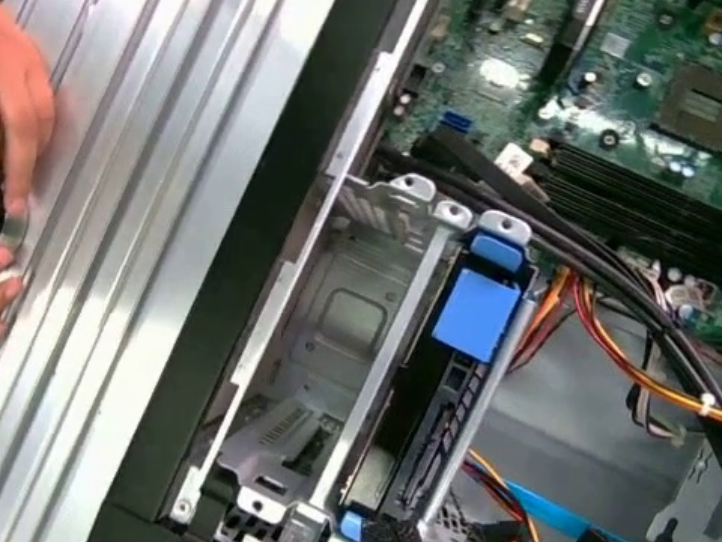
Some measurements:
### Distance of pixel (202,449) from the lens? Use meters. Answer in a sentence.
Pixel (202,449) appears at a camera distance of 0.195 meters.

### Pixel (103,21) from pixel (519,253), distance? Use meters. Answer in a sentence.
The 3D distance between pixel (103,21) and pixel (519,253) comes to 0.330 meters.

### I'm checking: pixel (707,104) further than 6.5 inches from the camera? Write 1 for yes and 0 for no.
1

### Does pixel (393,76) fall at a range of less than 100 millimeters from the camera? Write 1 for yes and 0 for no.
0

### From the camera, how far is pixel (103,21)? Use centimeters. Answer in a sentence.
The distance between the lens and pixel (103,21) is 38.8 centimeters.

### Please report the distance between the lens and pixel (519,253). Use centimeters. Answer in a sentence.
Looking through the camera, pixel (519,253) is about 19.8 centimeters away.

